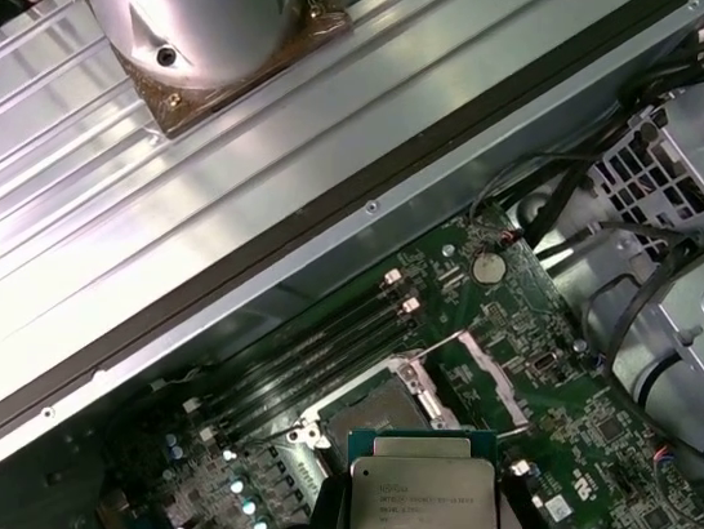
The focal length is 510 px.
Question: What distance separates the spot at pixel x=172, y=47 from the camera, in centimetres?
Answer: It's about 34.5 centimetres away.

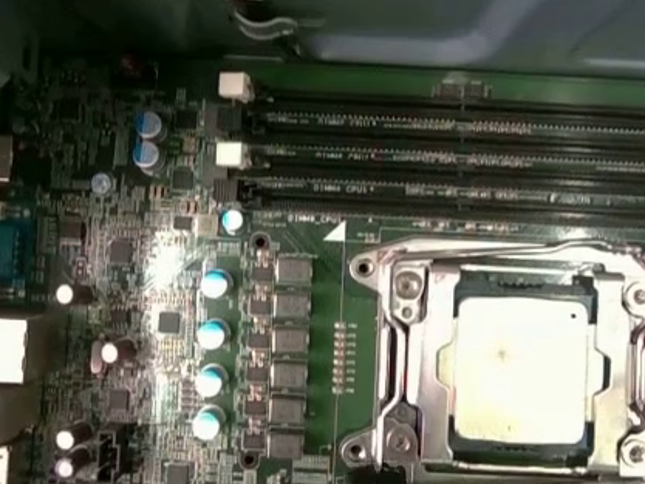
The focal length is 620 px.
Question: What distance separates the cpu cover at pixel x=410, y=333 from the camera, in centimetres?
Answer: It's about 18.2 centimetres away.

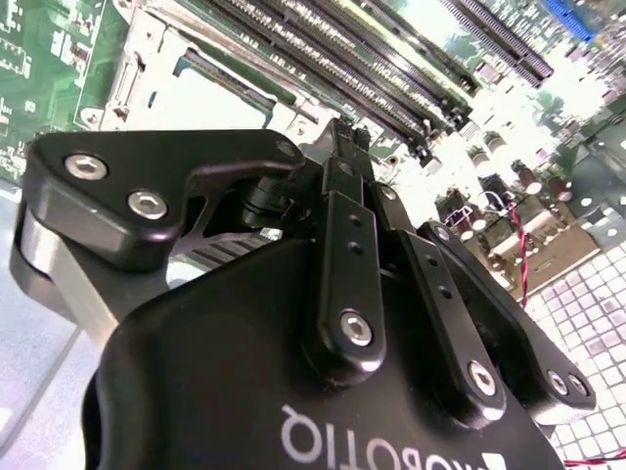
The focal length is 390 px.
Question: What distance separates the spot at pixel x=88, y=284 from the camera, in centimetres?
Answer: It's about 7.0 centimetres away.

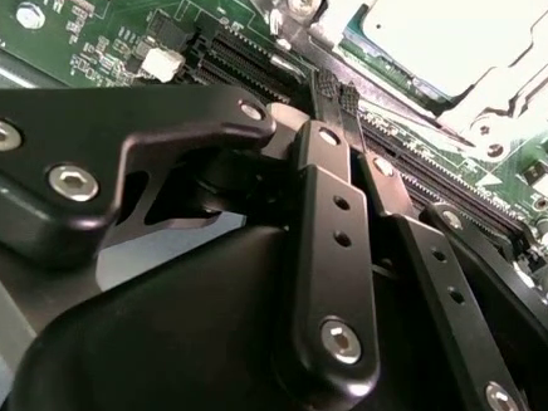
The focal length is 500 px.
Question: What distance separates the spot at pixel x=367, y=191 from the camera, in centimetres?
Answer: It's about 12.4 centimetres away.

